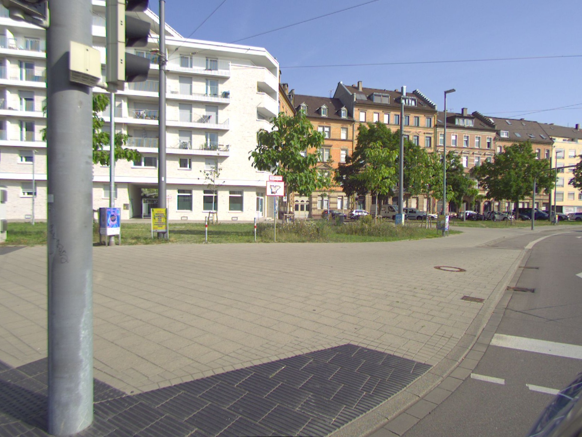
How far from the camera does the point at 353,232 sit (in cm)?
2053

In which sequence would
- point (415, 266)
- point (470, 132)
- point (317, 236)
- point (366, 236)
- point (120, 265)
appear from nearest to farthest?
1. point (120, 265)
2. point (415, 266)
3. point (317, 236)
4. point (366, 236)
5. point (470, 132)

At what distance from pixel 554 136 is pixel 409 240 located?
74160mm

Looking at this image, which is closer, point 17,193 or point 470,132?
point 17,193

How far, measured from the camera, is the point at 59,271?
741 centimetres

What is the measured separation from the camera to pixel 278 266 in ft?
28.5

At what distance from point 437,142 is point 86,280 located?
66.6 m

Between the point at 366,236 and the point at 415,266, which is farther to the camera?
the point at 366,236

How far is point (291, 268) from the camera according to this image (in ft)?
27.7

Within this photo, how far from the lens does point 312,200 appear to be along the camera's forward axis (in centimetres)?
5793

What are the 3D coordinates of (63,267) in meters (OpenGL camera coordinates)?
(-4.98, -1.04, -7.75)

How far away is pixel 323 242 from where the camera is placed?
14.7m

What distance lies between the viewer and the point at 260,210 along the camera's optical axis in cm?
4467

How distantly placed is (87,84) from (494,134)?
3056 inches

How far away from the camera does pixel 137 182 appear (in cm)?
3823

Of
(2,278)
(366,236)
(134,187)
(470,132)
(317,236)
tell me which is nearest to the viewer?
(2,278)

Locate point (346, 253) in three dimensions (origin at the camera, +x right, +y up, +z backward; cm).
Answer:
(173, -106, -1140)

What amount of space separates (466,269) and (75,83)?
9.50 meters

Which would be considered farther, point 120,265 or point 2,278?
point 120,265

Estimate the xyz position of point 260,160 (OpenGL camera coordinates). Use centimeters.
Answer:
(-139, 249, -1606)

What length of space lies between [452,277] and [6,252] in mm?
11659

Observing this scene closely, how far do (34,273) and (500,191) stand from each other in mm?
52868

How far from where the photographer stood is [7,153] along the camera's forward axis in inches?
1315
